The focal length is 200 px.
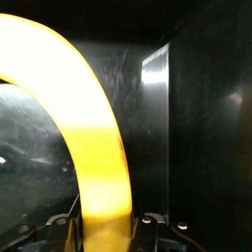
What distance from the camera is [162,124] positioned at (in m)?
0.197

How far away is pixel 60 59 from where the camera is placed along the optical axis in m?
0.089

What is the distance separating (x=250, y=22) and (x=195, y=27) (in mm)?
47

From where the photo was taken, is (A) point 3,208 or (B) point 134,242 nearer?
(B) point 134,242

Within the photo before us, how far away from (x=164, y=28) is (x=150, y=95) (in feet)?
0.190

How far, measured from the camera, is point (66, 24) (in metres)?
0.162

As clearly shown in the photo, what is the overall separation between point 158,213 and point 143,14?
18.0 cm

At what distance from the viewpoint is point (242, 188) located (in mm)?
120

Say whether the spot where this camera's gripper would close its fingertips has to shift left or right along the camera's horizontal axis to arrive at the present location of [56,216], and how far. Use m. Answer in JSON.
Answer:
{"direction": "left", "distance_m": 0.032}

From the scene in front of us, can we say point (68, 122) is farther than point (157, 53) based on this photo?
No

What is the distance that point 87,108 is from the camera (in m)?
0.094

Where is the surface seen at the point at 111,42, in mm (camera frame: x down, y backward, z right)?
(-73, -178, -13)

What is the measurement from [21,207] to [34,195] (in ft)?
0.048

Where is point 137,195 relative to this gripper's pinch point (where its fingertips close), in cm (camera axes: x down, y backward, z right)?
(0.3, -3.3, 2.5)

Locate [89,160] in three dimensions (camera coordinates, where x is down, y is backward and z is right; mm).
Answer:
(17, -99, -18)

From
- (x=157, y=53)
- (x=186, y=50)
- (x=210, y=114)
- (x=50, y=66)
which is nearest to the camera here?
(x=50, y=66)

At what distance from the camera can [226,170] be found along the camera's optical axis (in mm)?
131

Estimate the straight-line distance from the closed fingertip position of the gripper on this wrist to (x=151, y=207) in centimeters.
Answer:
5.7

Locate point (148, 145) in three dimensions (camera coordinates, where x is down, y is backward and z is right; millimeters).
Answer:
(19, -195, 22)

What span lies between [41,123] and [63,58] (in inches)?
3.78

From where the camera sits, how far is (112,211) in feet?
0.349

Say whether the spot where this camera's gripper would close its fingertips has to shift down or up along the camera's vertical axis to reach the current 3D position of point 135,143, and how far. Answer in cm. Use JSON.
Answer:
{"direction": "up", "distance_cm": 4.8}

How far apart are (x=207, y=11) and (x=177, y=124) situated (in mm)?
89

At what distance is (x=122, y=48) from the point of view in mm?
181

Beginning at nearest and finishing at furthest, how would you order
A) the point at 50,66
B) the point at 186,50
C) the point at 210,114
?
the point at 50,66 < the point at 210,114 < the point at 186,50

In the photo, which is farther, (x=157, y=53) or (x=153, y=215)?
(x=157, y=53)

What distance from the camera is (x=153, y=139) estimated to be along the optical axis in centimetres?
19.5
